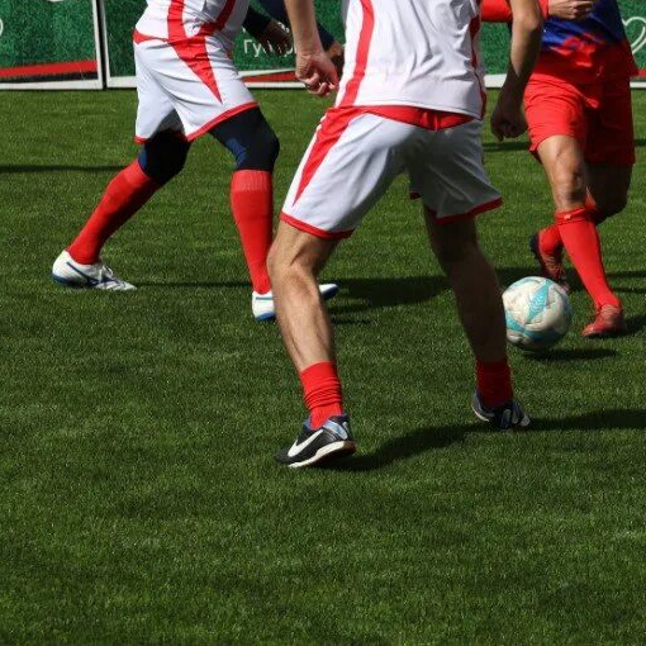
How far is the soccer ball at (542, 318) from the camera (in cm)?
774.6
